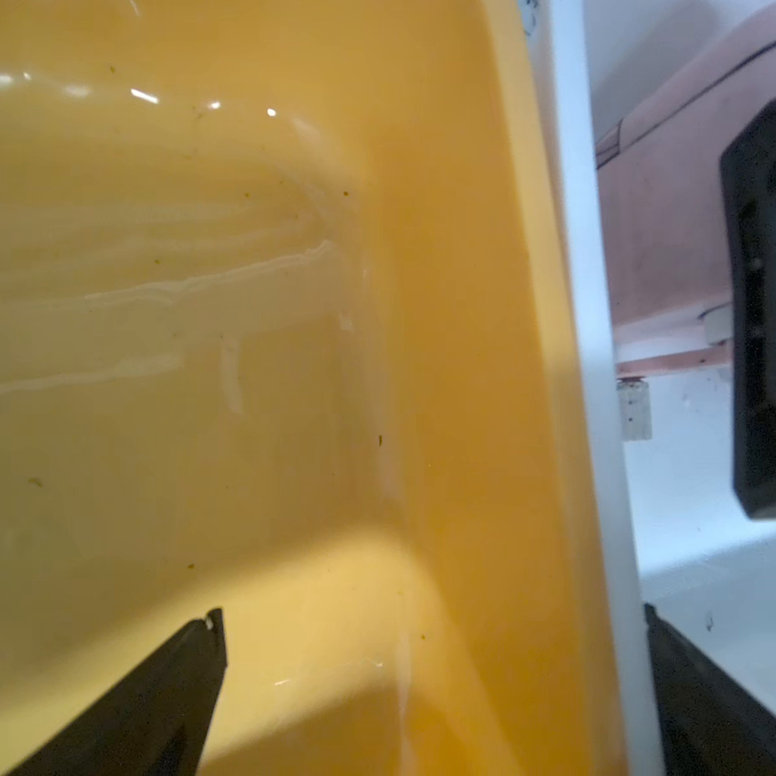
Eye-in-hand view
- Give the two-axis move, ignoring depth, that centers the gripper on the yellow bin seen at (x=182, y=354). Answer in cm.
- left: 6.2 cm; up: 4.6 cm
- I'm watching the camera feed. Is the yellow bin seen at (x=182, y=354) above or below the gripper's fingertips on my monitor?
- above
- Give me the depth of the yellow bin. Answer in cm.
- approximately 11.3 cm
